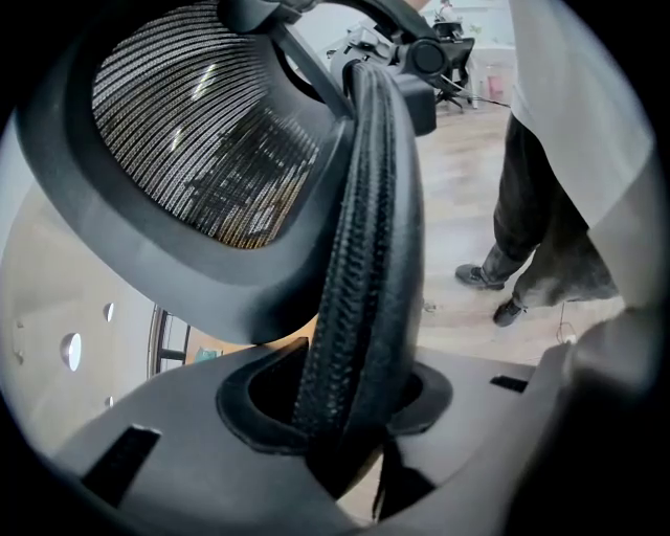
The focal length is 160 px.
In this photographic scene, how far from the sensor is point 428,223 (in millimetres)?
1030

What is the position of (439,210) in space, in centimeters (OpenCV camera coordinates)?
(78.1, -39.2, 100.6)

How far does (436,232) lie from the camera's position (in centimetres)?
98.4

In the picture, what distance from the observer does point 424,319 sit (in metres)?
0.866

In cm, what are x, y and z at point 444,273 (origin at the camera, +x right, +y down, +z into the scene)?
(70.4, 6.3, 88.0)

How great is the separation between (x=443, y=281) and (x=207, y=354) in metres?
1.241

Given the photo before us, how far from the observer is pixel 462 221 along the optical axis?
0.895 meters

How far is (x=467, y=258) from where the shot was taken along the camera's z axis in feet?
2.694

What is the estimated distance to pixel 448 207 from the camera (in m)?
0.971

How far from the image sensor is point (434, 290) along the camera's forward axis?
884mm

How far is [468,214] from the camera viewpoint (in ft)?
2.886

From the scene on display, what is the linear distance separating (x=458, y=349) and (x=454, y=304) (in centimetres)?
26.4

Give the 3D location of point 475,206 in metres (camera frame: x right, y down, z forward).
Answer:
(1.011, -0.407, 0.859)

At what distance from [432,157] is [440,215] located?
66.6 centimetres

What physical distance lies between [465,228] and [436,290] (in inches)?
18.73

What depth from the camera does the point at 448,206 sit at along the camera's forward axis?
0.973 meters
